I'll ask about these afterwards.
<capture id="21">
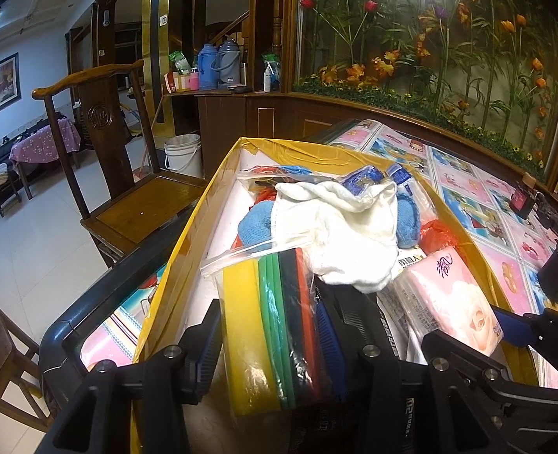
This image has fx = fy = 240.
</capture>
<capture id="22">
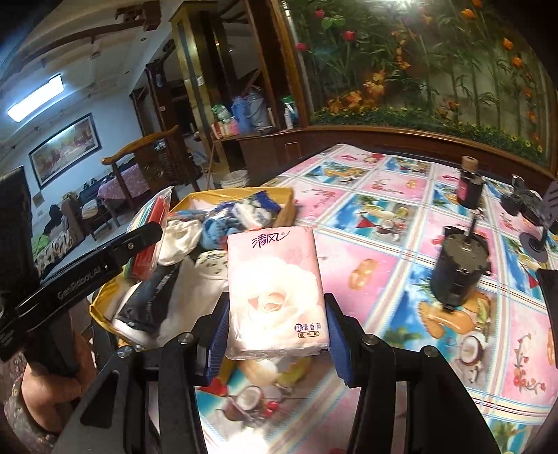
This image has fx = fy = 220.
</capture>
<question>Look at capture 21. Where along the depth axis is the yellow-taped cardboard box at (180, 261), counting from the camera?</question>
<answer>5.1 inches.</answer>
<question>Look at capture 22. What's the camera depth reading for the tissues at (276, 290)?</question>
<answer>4.2 inches.</answer>
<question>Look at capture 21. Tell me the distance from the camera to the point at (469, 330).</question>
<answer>3.5 inches.</answer>
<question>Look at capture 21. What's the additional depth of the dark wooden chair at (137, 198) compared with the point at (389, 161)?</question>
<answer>19.1 inches.</answer>
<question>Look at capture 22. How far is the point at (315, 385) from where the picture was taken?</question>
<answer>5.8 inches.</answer>
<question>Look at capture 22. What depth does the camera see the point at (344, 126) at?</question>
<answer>47.3 inches.</answer>
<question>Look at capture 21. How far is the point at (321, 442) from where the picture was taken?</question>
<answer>3.3 inches.</answer>
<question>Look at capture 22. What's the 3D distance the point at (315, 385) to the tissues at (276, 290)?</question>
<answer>4.3 inches.</answer>
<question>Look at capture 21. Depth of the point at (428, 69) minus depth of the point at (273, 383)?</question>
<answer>32.5 inches.</answer>
